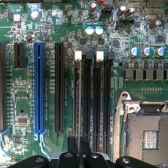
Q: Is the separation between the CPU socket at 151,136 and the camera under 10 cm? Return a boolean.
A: false
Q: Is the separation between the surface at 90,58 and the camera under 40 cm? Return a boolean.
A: true
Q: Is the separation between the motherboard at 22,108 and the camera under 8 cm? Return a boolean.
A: false
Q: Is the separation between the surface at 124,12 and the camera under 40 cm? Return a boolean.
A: true
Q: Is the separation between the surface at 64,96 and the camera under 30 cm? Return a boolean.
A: true
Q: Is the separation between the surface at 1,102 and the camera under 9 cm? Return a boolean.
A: false
